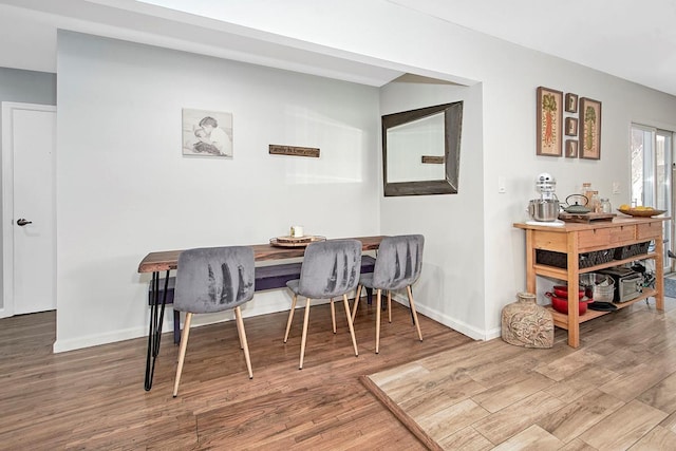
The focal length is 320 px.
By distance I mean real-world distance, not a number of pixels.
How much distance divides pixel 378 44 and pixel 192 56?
1689 millimetres

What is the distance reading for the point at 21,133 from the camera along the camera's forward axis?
3.17 metres

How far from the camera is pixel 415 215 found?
3227 mm

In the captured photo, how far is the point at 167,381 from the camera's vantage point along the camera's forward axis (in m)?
2.05

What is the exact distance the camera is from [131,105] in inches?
104

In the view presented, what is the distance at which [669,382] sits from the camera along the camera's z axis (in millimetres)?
1913

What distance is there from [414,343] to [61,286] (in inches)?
108

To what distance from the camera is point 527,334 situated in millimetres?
2402

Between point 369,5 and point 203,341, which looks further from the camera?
point 203,341

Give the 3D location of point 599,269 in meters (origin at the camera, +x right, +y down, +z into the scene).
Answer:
(2.21, 0.37, 2.74)

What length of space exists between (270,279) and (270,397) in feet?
3.42

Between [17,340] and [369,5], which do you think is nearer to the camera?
[369,5]

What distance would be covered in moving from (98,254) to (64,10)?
67.6 inches

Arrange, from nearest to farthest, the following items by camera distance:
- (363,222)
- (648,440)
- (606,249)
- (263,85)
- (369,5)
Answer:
(648,440)
(369,5)
(606,249)
(263,85)
(363,222)

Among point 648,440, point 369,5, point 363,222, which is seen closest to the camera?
point 648,440

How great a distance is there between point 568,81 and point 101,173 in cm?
412

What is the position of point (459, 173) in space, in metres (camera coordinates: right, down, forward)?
(1.02, -0.43, 2.73)

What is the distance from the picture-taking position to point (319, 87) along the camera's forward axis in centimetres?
336

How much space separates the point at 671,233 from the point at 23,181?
25.2 feet

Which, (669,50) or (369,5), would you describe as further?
(669,50)

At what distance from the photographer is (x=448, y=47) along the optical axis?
2389 mm

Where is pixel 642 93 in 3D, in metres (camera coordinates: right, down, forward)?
(3.50, -1.52, 3.73)

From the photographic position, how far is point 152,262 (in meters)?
2.04
